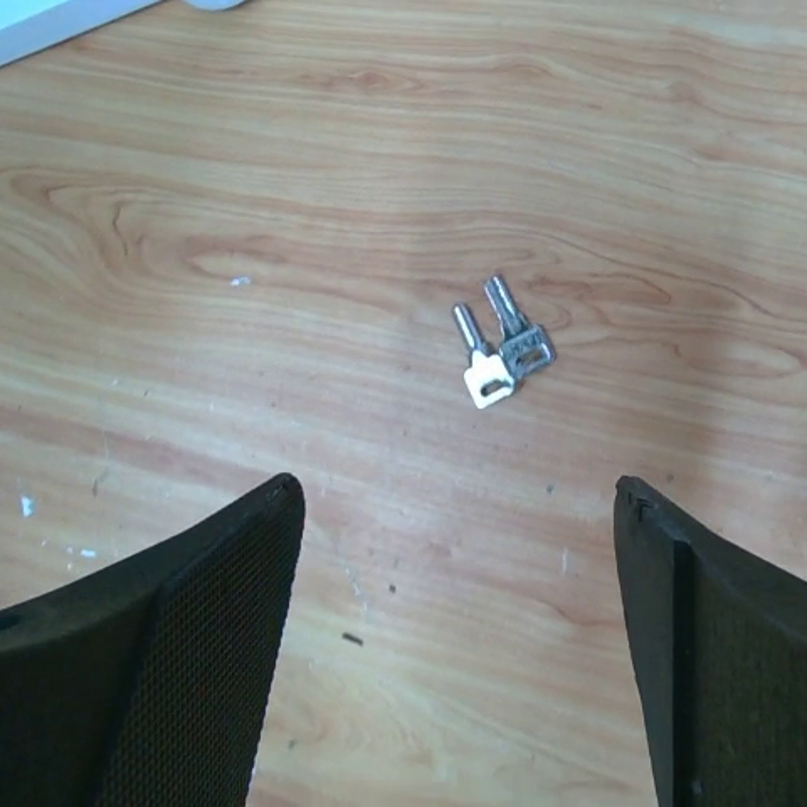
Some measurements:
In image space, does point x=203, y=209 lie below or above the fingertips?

Above

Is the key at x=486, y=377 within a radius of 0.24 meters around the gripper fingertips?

Yep

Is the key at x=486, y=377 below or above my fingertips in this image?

Above

